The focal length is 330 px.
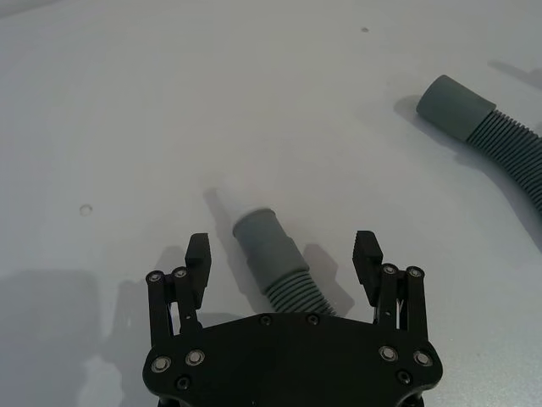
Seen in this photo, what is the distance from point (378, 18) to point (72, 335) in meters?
0.346

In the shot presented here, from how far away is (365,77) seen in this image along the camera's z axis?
273mm

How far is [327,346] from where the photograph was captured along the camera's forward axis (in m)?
0.103

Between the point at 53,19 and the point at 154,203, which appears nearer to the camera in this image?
the point at 154,203

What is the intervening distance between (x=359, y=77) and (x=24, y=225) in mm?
262

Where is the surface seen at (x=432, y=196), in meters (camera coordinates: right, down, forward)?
(0.106, -0.005, 0.217)

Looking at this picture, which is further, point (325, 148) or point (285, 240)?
point (325, 148)

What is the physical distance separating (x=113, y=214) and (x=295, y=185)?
11.8cm

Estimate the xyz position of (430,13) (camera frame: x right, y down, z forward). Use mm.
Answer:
(151, -179, 310)

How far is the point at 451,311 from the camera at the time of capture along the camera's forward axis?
182mm

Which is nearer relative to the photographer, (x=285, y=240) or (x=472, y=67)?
(x=285, y=240)

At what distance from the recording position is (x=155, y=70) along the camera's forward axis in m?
0.274

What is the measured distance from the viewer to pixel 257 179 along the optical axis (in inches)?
8.99

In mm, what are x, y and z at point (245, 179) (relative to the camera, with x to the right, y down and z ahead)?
(-17, -17, 229)

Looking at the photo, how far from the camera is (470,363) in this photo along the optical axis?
0.169 m

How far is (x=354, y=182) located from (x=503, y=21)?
22.9 centimetres

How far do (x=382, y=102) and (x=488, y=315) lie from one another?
16.4 centimetres

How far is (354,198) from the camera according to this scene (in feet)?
0.717

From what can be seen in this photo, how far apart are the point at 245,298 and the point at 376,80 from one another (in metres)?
0.202

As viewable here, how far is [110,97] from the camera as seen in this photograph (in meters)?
0.258

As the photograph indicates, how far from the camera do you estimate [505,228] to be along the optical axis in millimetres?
204

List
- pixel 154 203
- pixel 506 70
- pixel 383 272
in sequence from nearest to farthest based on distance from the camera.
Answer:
pixel 383 272
pixel 154 203
pixel 506 70

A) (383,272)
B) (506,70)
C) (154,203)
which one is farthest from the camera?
(506,70)
